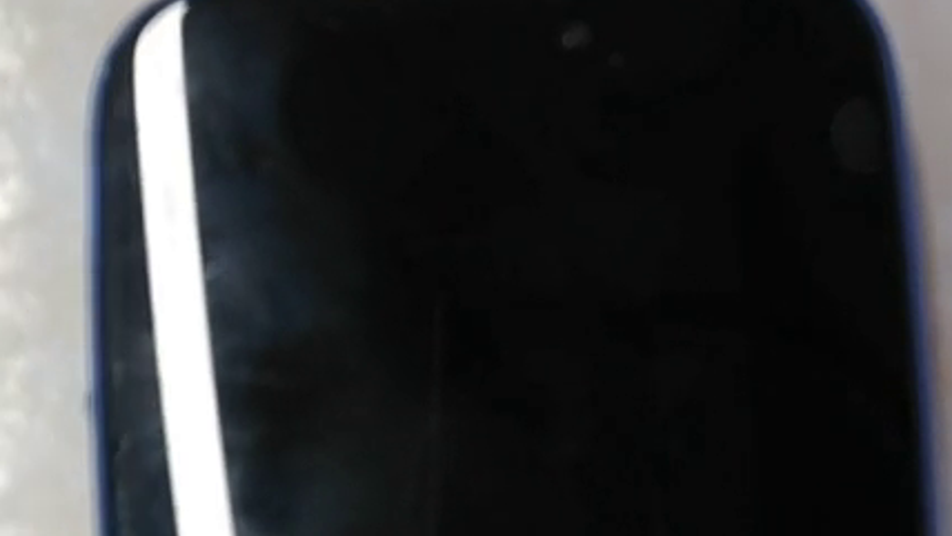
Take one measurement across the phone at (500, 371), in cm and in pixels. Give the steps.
Real span: about 7.2 cm
Edge pixels: (95, 388), (926, 354)
Span in the image = sqrt((926 - 95)^2 + (388 - 354)^2) = 832 px
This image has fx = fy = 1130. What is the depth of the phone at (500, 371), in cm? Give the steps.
Distance from the camera = focal length * real span / span in the image = 1130 * 7.2 / 832 = 9.8 cm
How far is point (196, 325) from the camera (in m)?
0.094
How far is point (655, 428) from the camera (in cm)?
9.3
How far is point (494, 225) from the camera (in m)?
0.094
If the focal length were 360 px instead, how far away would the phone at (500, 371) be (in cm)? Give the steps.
Distance from the camera = focal length * real span / span in the image = 360 * 7.2 / 832 = 3.1 cm
